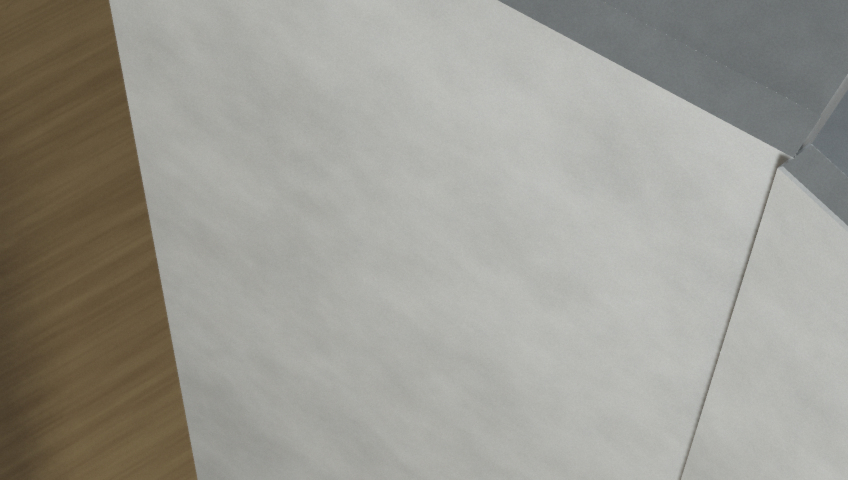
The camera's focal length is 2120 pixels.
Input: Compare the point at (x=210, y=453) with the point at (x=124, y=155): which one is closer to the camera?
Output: The point at (x=210, y=453).
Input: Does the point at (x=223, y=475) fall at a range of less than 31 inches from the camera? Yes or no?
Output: No.
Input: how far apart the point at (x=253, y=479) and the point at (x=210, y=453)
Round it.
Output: 1 inch.
